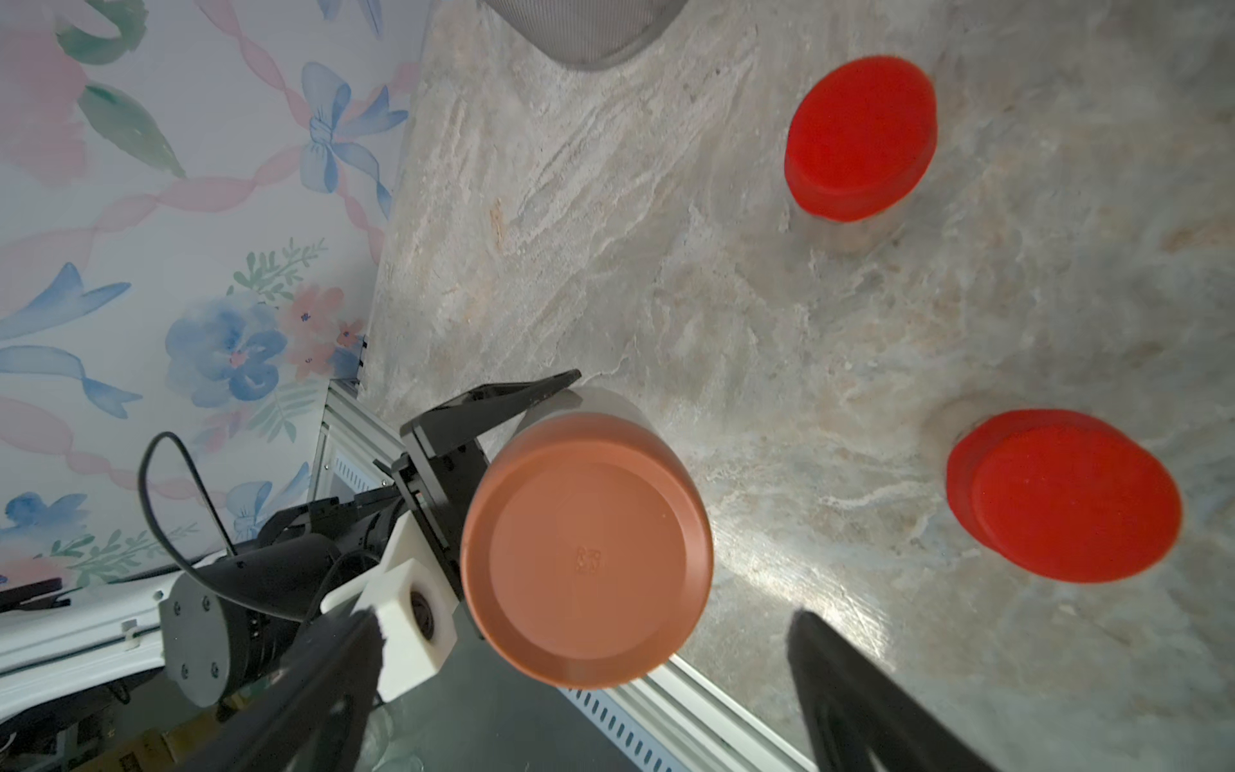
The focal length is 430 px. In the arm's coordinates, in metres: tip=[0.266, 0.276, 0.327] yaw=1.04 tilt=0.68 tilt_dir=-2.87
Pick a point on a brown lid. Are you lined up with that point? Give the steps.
Brown lid: pixel (585, 532)
Going straight down, the gripper lands at: (662, 565)
Error right in the image ≈ -0.020 m
Error up in the image ≈ 0.009 m
Image right, in the arm's axes = (cos(yaw), sin(yaw)) = (cos(1.04), sin(1.04)) = (0.506, 0.862)
Image up, in the arm's axes = (-sin(yaw), cos(yaw)) = (-0.862, 0.506)
Move = error right * image right + error up * image up = -0.020 * (0.506, 0.862) + 0.009 * (-0.862, 0.506) = (-0.018, -0.013) m
New position = tip + move = (0.266, 0.276) + (-0.018, -0.013) = (0.248, 0.263) m
Length of the move = sqrt((-0.018)^2 + (-0.013)^2) = 0.022 m
Lined up (within 0.02 m)? 0.022 >= 0.02, so no
